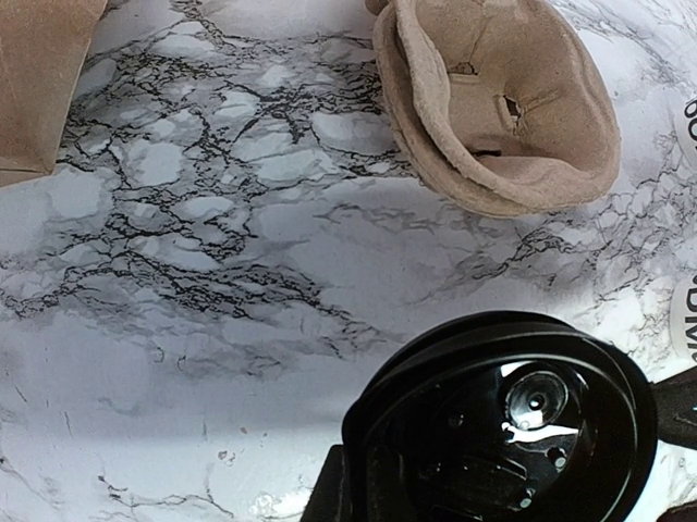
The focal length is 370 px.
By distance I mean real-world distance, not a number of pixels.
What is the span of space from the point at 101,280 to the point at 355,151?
127 mm

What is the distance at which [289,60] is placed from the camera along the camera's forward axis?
0.160m

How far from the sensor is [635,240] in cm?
19.0

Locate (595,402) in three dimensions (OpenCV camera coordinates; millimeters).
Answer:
(69, 39, 85)

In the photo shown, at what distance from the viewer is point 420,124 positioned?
11.2 centimetres

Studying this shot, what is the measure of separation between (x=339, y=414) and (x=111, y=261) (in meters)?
0.118

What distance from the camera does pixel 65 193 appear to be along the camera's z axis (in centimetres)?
13.3

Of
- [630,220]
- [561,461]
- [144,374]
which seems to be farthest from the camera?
[630,220]

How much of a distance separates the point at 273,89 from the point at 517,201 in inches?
4.73

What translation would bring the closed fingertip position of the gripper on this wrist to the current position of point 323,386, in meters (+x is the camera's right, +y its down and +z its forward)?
(-0.014, -0.005, 0.052)

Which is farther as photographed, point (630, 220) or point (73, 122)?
point (630, 220)

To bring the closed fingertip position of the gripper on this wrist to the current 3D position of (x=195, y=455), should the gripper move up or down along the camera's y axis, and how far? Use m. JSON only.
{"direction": "down", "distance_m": 0.026}

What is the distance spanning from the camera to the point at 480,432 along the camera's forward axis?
0.090 meters

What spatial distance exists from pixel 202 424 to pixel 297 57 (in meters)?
0.176

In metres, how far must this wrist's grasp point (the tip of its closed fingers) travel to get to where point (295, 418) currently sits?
0.055

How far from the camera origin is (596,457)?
0.279 feet

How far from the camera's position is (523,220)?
17.2cm

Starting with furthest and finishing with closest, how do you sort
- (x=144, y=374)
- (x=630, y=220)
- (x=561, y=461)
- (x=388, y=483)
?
(x=630, y=220) > (x=144, y=374) > (x=561, y=461) > (x=388, y=483)

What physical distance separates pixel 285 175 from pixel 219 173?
0.029 m

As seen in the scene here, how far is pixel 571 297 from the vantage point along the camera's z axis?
17.3 cm

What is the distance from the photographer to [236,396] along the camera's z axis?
138 mm

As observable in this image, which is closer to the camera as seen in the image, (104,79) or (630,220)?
(104,79)

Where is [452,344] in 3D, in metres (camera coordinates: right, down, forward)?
(0.023, 0.018, 0.084)

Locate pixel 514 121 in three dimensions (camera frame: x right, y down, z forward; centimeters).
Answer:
(7.9, -7.3, 16.2)

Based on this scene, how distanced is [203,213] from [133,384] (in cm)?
7.9

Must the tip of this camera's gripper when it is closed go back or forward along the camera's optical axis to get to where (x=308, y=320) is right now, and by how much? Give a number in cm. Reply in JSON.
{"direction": "forward", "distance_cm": 5.5}
